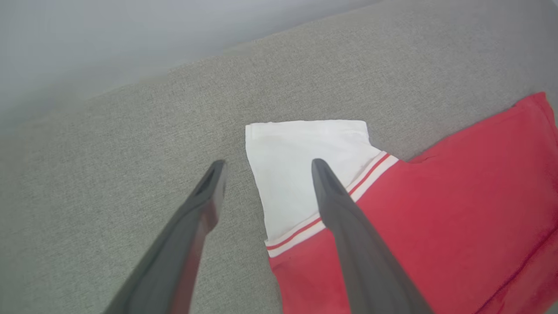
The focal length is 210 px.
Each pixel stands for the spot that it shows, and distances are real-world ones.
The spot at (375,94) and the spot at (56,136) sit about 0.384m from each other.
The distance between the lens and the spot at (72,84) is 0.347m.
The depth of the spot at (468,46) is 0.312m.
